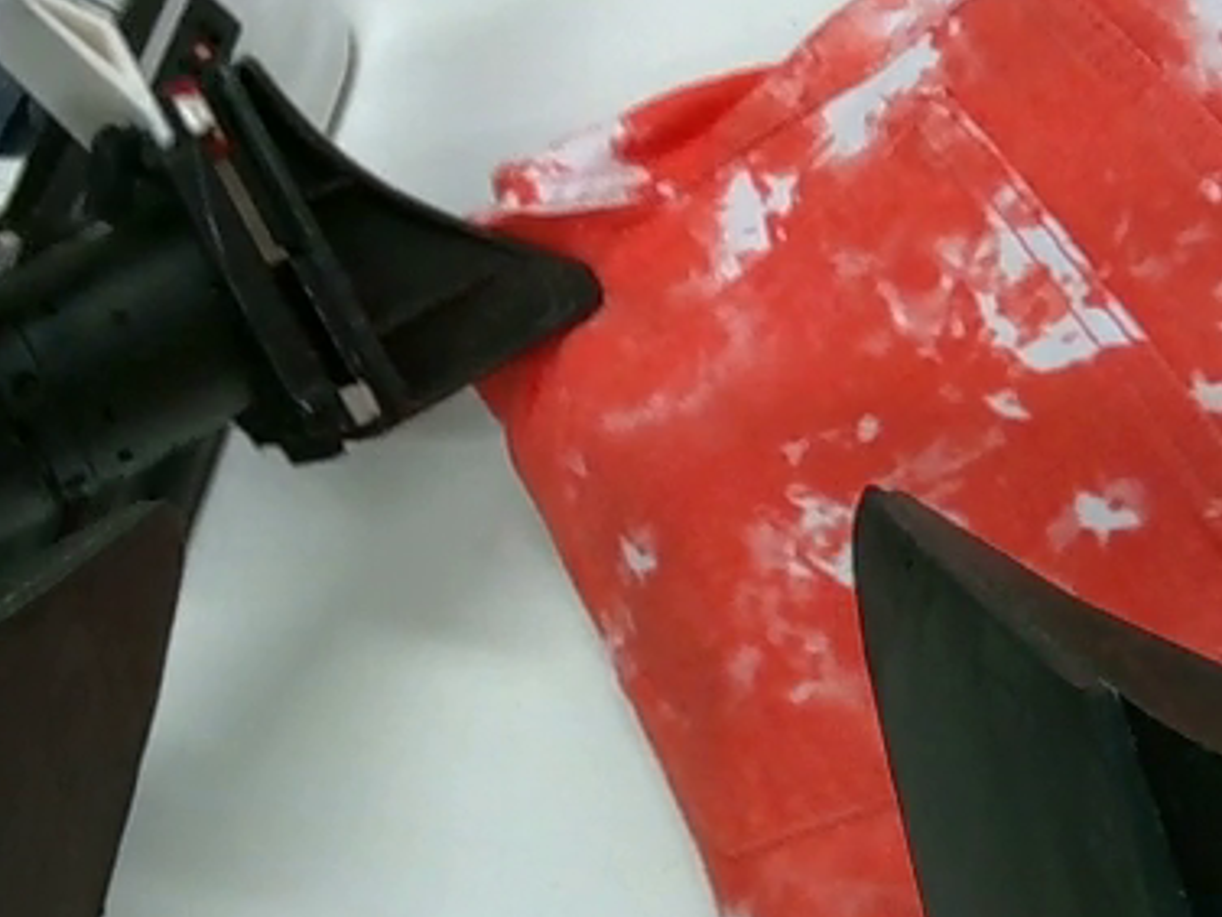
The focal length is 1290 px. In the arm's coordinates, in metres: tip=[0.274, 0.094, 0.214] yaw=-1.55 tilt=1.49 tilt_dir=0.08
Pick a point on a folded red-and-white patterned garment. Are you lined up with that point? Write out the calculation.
Folded red-and-white patterned garment: pixel (1139, 219)
Spot straight below the gripper: (1015, 848)
Offset right in the image ≈ 0.065 m
Offset up in the image ≈ 0.119 m
Image right, in the arm's axes = (cos(yaw), sin(yaw)) = (cos(-1.55), sin(-1.55)) = (0.021, -1.000)
Image up, in the arm's axes = (-sin(yaw), cos(yaw)) = (1.000, 0.021)
Move = offset right × image right + offset up × image up = 0.065 × (0.021, -1.000) + 0.119 × (1.000, 0.021) = (0.120, -0.063) m
Goal = tip + move = (0.274, 0.094) + (0.120, -0.063) = (0.394, 0.031) m
Distance to move = √(0.120² + (-0.063)²) = 0.136 m
Lined up (within 0.02 m)? 0.136 ≥ 0.02, so no
